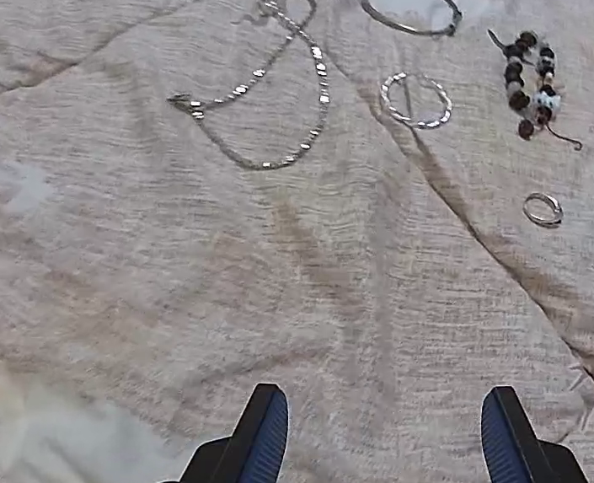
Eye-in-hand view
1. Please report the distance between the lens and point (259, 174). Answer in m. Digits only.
0.233
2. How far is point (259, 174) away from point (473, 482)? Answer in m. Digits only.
0.156
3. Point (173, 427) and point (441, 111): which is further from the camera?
point (441, 111)
